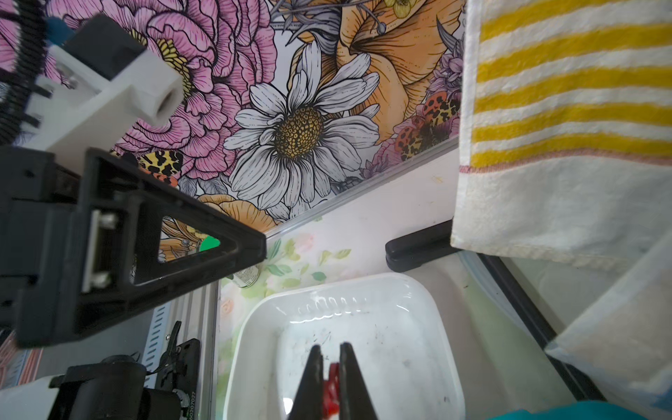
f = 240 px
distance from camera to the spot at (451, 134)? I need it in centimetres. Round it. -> 52
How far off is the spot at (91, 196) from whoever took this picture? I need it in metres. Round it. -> 0.09
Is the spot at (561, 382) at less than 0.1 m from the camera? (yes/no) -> No
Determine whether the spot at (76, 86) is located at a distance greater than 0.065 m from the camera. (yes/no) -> Yes
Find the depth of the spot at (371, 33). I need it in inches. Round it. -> 14
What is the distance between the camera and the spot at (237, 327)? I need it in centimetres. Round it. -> 39
